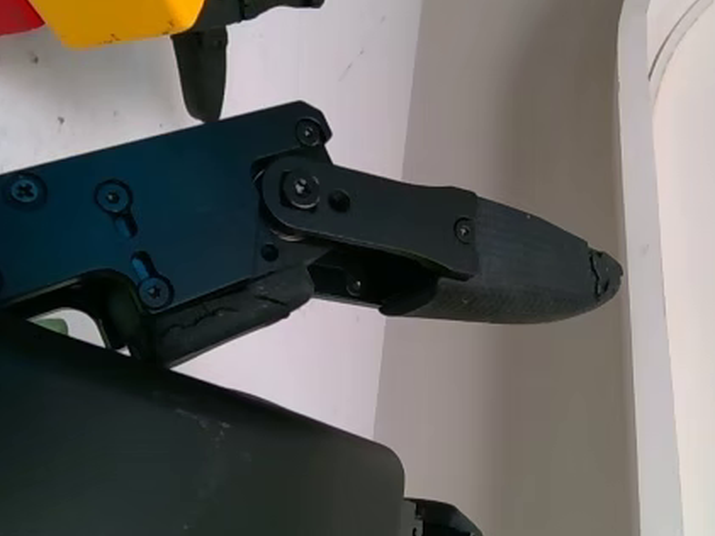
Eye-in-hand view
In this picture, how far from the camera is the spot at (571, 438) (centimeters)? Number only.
67.7

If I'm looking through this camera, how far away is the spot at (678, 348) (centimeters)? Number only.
75.0

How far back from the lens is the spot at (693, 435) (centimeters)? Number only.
70.6

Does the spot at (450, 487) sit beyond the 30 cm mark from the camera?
Yep

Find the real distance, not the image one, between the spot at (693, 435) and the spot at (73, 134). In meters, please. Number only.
0.680

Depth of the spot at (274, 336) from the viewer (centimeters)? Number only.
47.6

